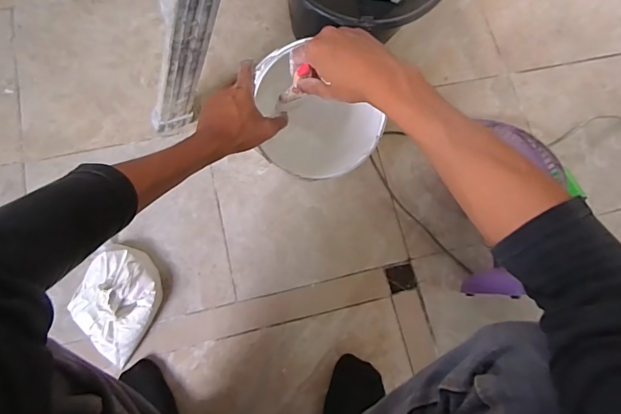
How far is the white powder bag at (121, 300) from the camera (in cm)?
61.4
